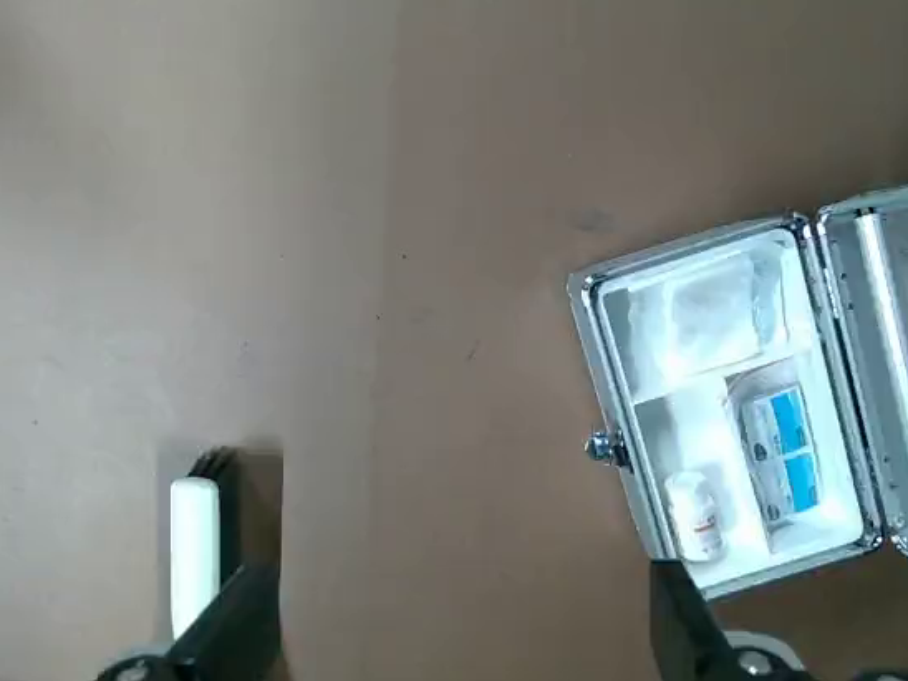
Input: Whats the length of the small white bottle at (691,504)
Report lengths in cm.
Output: approximately 6.6 cm
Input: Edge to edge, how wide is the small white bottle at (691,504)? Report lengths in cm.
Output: approximately 3.6 cm
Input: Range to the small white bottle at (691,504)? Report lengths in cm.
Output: approximately 46.4 cm
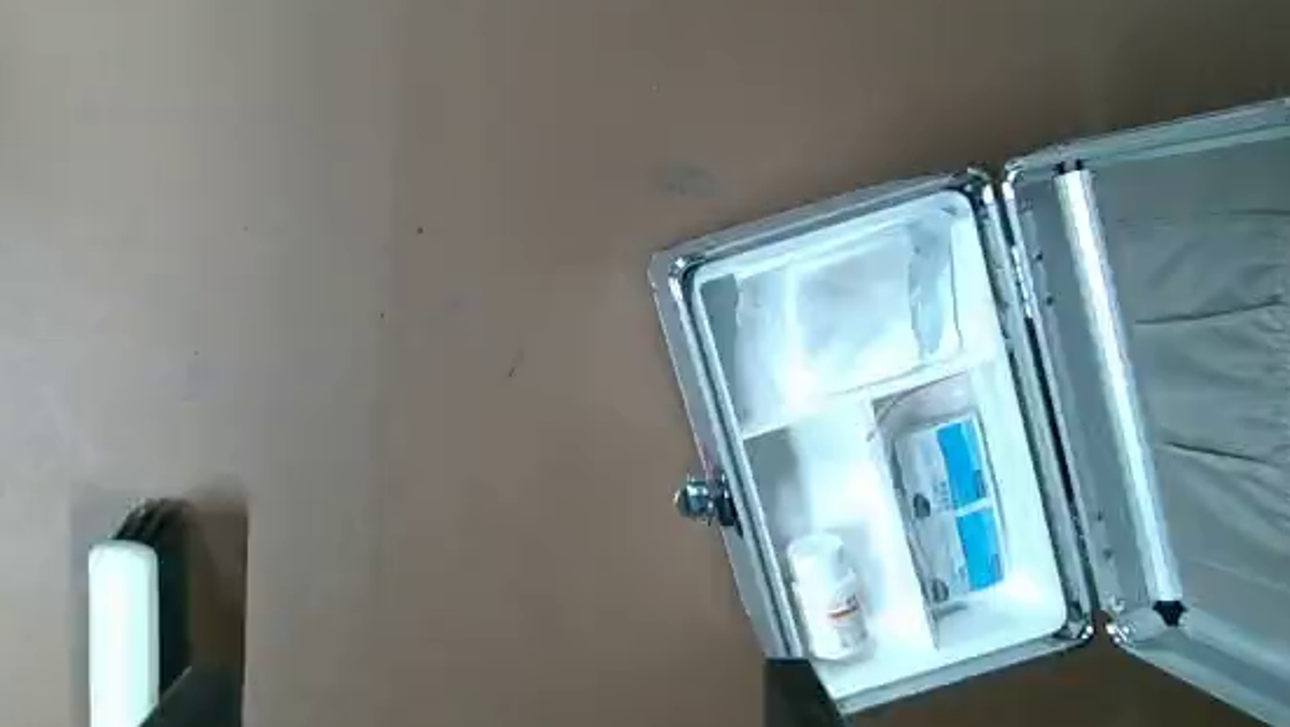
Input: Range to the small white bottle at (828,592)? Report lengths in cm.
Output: approximately 46.4 cm
